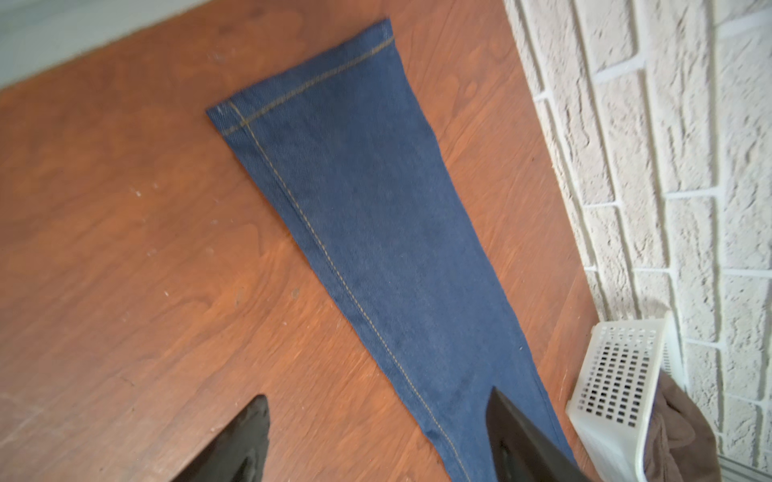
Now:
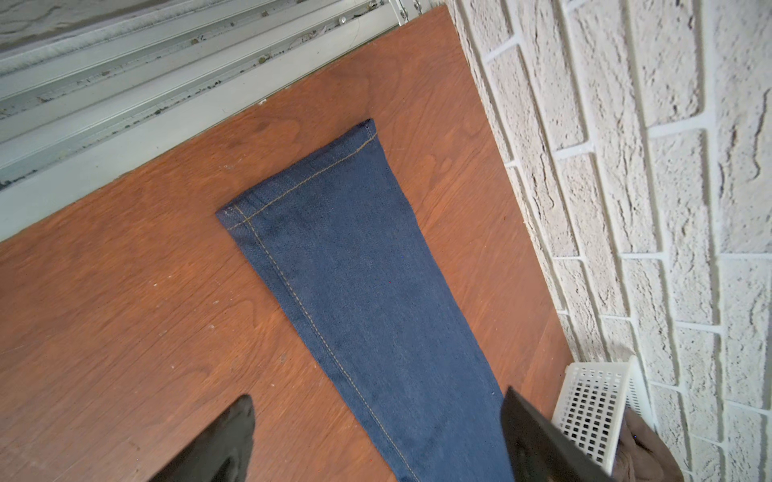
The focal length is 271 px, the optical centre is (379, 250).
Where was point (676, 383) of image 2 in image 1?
[715, 339]
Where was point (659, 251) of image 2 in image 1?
[713, 186]
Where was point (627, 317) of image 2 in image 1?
[666, 268]
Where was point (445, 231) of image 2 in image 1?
[470, 167]
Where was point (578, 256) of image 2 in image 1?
[613, 201]
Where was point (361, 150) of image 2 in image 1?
[377, 53]
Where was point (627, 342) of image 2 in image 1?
[662, 297]
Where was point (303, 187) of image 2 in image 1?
[311, 93]
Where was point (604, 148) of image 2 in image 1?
[657, 61]
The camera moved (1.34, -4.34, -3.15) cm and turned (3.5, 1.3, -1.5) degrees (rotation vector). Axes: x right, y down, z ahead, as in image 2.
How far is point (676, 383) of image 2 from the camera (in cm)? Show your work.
Same point in image 1: (715, 339)
Lens distortion: small, but non-square pixels can throw off triangulation
Depth ≈ 49.7 cm
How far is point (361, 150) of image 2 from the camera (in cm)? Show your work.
Same point in image 1: (377, 53)
Lens distortion: small, but non-square pixels can throw off triangulation
Depth ≈ 25.6 cm
